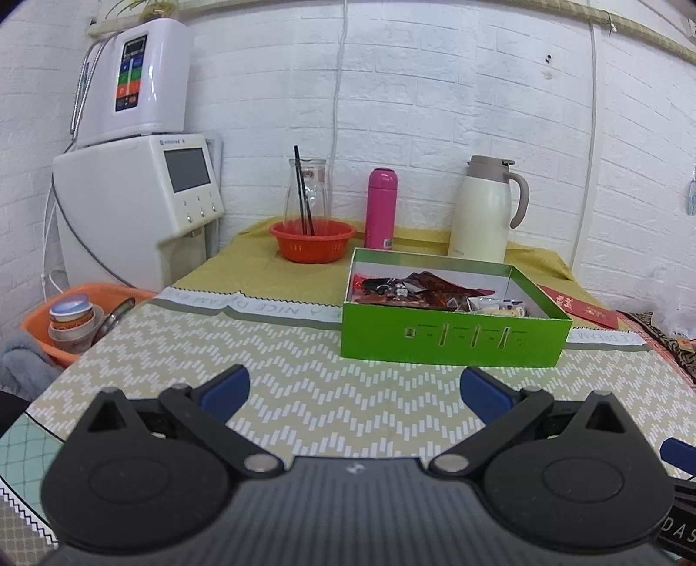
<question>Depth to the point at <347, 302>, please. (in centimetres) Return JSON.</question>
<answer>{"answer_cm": 32.8}</answer>
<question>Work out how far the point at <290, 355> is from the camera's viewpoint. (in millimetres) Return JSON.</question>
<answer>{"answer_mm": 352}</answer>
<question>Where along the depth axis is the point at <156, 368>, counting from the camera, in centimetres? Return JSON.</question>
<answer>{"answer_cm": 29.4}</answer>
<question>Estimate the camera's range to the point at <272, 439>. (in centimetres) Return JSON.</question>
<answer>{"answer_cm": 23.8}</answer>
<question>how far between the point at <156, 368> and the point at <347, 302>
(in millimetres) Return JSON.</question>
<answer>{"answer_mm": 221}</answer>
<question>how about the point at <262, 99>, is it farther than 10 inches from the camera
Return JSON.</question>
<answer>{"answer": true}</answer>
